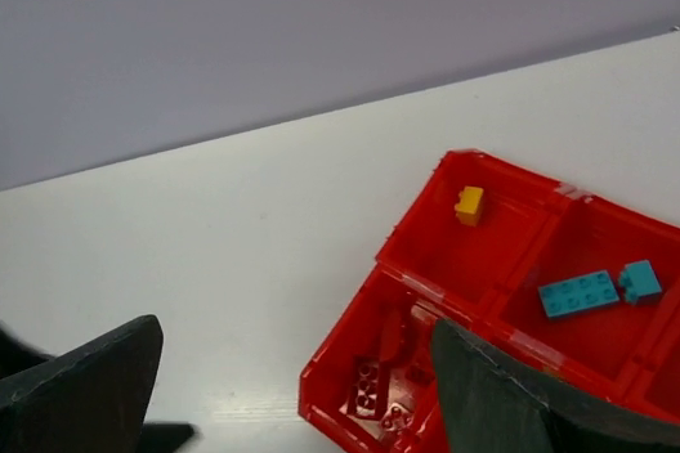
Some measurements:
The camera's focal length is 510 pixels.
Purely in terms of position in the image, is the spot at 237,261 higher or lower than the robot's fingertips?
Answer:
higher
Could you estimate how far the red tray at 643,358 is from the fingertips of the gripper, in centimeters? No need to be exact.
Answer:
36
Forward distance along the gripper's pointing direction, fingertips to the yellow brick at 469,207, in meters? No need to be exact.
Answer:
0.31
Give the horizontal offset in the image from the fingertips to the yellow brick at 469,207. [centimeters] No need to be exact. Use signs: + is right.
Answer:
17
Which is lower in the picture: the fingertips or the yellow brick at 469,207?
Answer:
the fingertips
